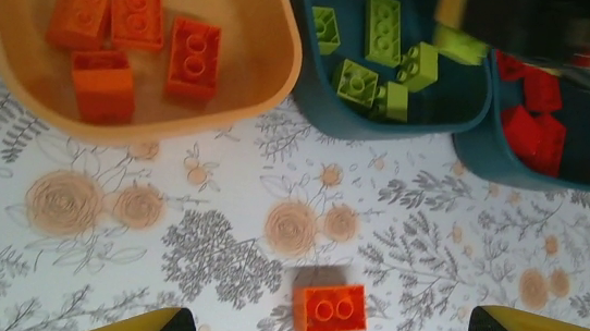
What's the spatial distance between the light green brick seen at x=418, y=73 and the orange brick seen at x=82, y=10?
about 25.1 cm
Would a ruler show the light green brick seen at x=418, y=73 as wider than 6 cm? (Y/N)
N
Range to the orange brick seen at x=82, y=10?
about 24.9 cm
I'd like the distance from the camera to the light green brick seen at x=418, y=73.
about 36.1 cm
